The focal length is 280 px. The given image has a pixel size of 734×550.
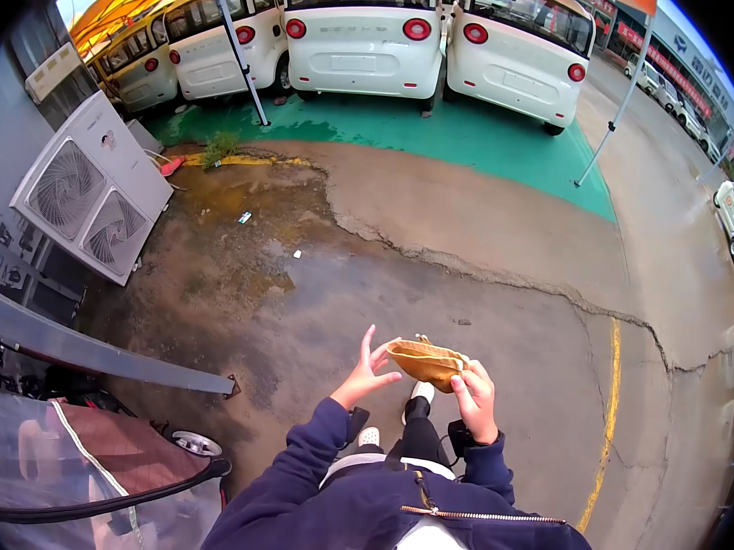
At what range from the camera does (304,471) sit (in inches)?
13.98

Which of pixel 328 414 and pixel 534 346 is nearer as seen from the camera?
pixel 328 414

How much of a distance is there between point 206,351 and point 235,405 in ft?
1.187

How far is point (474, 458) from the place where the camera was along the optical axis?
352mm

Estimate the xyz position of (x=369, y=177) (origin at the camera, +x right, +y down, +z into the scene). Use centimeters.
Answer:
(2.1, -67.5, 187.1)

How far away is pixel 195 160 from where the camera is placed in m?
2.049

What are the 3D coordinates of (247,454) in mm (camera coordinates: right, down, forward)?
(-608, 914, 1137)

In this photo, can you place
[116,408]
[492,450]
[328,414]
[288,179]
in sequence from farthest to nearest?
[288,179], [116,408], [328,414], [492,450]

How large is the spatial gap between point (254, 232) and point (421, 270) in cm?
107.8

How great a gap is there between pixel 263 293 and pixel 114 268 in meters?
1.264

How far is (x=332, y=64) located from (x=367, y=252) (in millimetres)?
1456

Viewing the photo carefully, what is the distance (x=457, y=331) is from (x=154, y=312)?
1931 millimetres

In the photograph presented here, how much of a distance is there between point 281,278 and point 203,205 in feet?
3.088

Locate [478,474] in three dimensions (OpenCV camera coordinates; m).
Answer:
(0.182, 0.308, 0.336)

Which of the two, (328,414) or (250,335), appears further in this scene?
(250,335)

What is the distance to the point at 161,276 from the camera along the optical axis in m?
1.637

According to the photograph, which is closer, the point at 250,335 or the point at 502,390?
the point at 502,390

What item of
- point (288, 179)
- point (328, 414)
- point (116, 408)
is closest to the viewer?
point (328, 414)

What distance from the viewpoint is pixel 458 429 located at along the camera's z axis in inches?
15.91

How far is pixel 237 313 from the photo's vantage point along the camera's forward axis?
1.511 metres

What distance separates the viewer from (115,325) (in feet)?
4.675

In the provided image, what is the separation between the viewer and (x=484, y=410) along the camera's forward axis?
359 millimetres

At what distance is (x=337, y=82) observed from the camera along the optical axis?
1789mm
